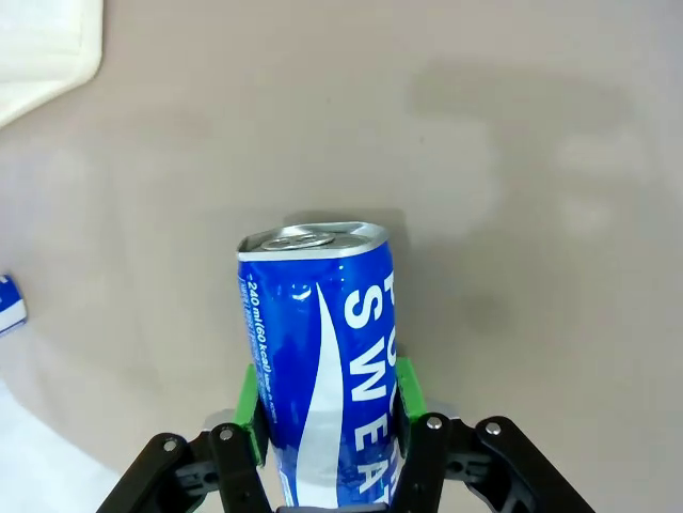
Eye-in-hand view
The depth of point 72,221 is 21 centimeters.
The z-distance from the camera to the can at 321,364 is 11 centimeters.
Relative to the camera, point 367,389 sits at a depth of 12 centimeters.
